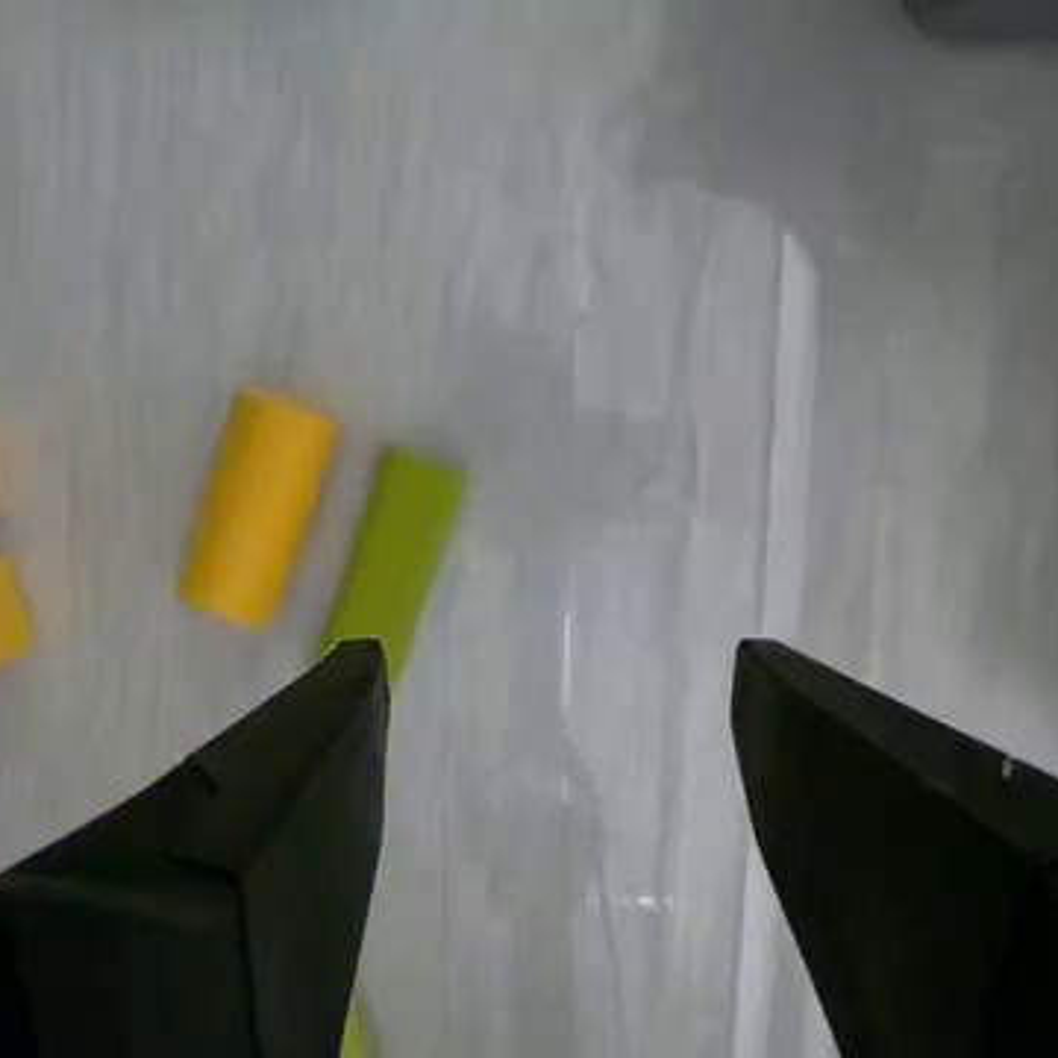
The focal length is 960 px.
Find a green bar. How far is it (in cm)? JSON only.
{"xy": [395, 553], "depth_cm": 26.9}
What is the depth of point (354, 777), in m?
0.091
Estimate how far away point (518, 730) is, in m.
0.291
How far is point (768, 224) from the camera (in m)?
0.266
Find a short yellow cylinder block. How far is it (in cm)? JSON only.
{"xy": [251, 509], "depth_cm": 25.3}
